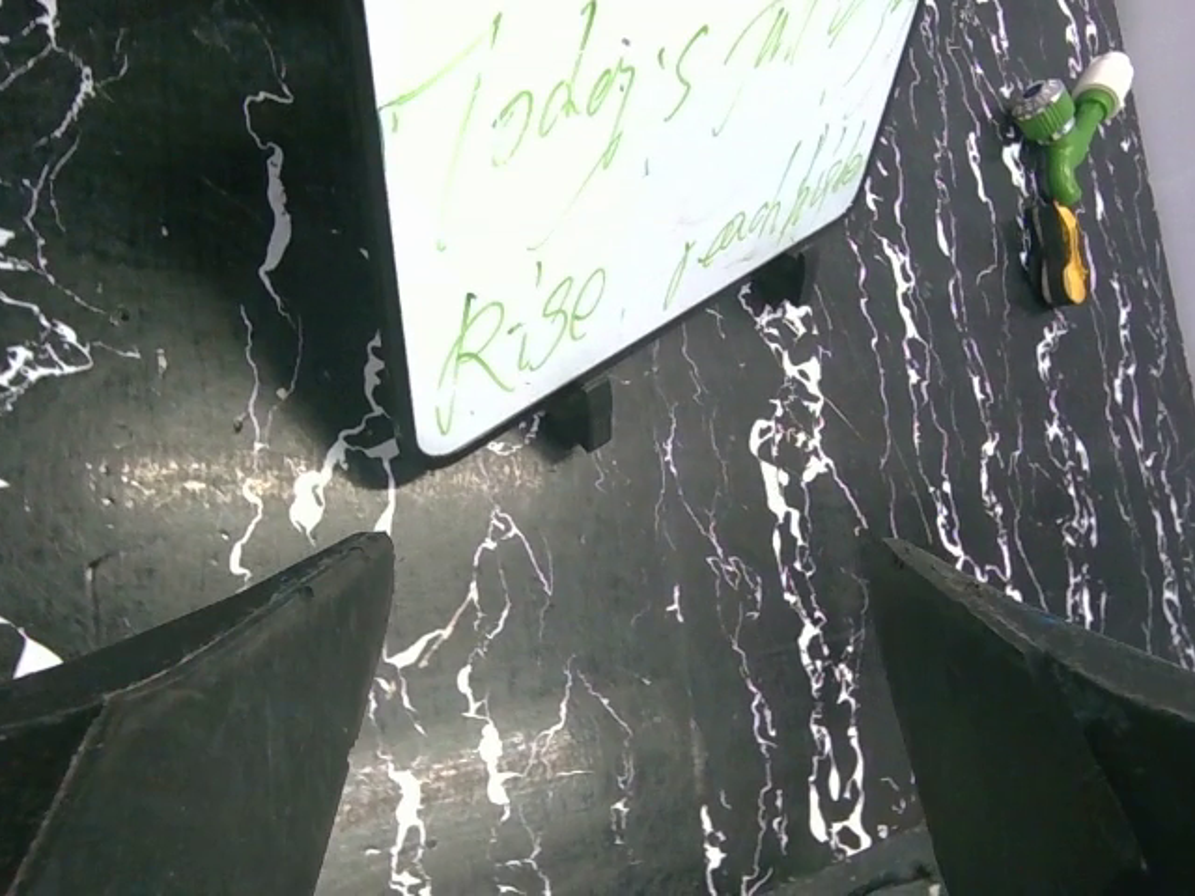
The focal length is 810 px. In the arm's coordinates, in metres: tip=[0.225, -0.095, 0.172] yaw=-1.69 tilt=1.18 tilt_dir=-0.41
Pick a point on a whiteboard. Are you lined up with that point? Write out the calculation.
Whiteboard: at (628, 140)
Going straight down, the gripper lands at: (357, 586)
Error right in the image ≈ 0.048 m
Error up in the image ≈ 0.141 m
Image right, in the arm's axes = (cos(yaw), sin(yaw)) = (cos(-1.69), sin(-1.69)) = (-0.119, -0.993)
Image up, in the arm's axes = (-sin(yaw), cos(yaw)) = (0.993, -0.119)
Move = error right × image right + error up × image up = 0.048 × (-0.119, -0.993) + 0.141 × (0.993, -0.119) = (0.134, -0.064) m
Target = tip + move = (0.225, -0.095) + (0.134, -0.064) = (0.359, -0.159) m
Length of the move = √(0.134² + (-0.064)²) = 0.148 m
Lined up (within 0.02 m)? 0.148 ≥ 0.02, so no
